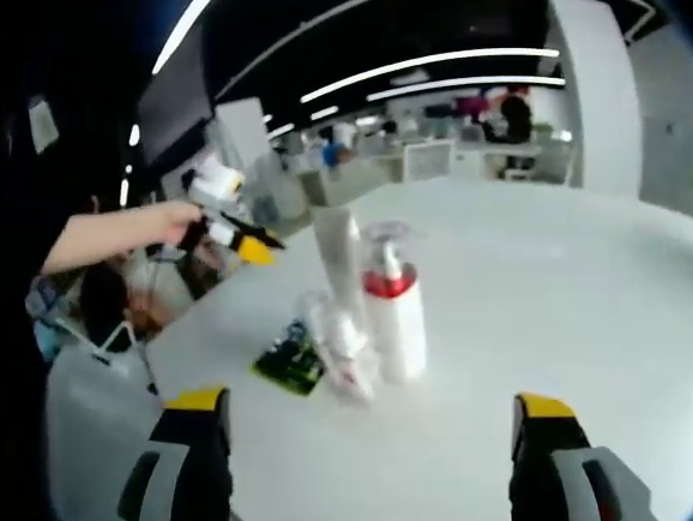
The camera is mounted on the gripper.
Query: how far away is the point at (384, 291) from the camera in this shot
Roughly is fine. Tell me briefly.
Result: In this image, the depth of the point at (384, 291) is roughly 20 cm.
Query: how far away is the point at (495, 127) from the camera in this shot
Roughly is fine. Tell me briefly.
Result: In this image, the depth of the point at (495, 127) is roughly 299 cm.
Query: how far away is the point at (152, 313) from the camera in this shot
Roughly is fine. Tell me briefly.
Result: In this image, the depth of the point at (152, 313) is roughly 133 cm.
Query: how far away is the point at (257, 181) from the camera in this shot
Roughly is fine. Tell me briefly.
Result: In this image, the depth of the point at (257, 181) is roughly 371 cm.
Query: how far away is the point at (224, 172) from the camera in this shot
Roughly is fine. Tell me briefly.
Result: In this image, the depth of the point at (224, 172) is roughly 33 cm.
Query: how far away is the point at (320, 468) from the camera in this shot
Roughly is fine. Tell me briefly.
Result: In this image, the depth of the point at (320, 468) is roughly 18 cm.
